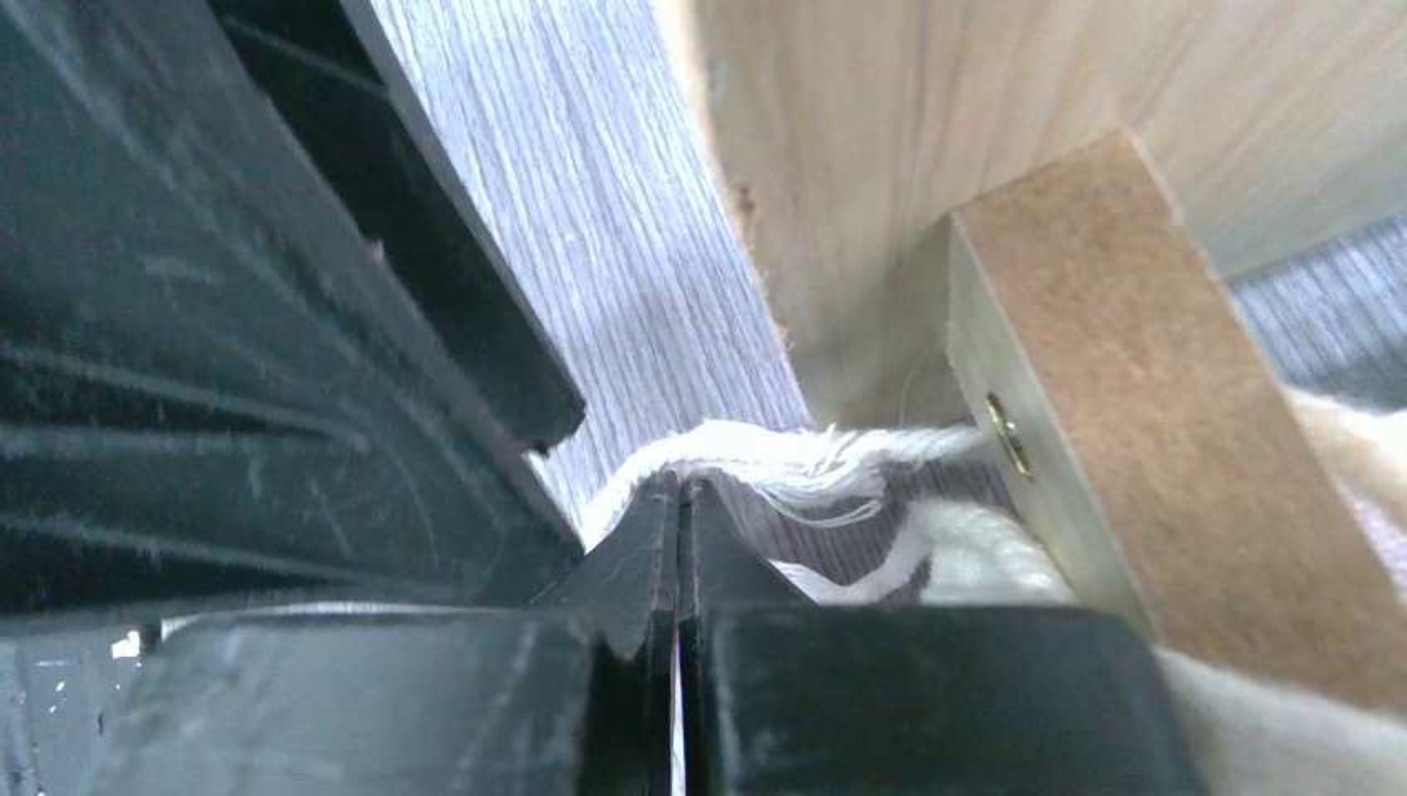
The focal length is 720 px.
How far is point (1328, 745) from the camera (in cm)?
4.0
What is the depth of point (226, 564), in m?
0.081
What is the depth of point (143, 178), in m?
0.055
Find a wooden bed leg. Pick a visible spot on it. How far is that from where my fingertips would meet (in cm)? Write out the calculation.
Where the fingertips would meet: at (680, 494), depth ~ 14.9 cm
Wooden bed leg: at (1180, 504), depth ~ 4.4 cm
Ahead = object depth - fingertip depth = 4.4 - 14.9 = -10.5 cm
Right of the fingertips ~ 3.3 cm
Down from the fingertips ~ -1.2 cm
Total distance = sqrt(ahead**2 + right**2 + down**2) = sqrt((-10.5)**2 + 3.3**2 + (-1.2)**2) = 11.1 cm
